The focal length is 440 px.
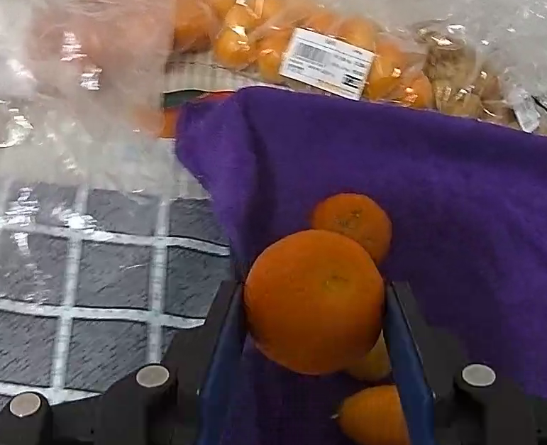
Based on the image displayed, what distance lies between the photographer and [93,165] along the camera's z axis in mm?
216

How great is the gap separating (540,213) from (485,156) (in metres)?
0.06

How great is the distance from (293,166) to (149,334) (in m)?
0.12

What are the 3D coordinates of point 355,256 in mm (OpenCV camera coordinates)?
(22, 9, 116)

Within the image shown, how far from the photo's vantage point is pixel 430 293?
0.23m

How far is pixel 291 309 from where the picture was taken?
0.11 metres

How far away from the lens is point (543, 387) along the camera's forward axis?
8.09 inches

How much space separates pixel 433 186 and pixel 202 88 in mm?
167

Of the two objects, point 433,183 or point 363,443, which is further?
point 433,183

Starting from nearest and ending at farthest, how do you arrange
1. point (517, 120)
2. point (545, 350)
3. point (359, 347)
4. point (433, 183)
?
point (359, 347) → point (545, 350) → point (433, 183) → point (517, 120)

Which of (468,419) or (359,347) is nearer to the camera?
(468,419)

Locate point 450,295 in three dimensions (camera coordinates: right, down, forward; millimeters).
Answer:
(98, 42, 227)

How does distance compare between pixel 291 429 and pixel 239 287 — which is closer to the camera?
pixel 239 287

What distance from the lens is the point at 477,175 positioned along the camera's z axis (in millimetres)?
280

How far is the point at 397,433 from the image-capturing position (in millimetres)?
157

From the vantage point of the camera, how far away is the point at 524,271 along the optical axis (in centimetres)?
24.8

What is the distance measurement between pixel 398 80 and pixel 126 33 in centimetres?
19.0

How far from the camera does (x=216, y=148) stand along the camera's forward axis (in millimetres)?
214

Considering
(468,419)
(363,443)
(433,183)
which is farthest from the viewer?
(433,183)

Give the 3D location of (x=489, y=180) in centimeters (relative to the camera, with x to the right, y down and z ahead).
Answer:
(15.2, -2.8, 28.2)

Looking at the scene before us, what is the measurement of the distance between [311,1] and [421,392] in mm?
284

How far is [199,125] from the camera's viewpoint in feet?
0.76

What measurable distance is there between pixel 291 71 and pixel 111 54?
4.94 inches
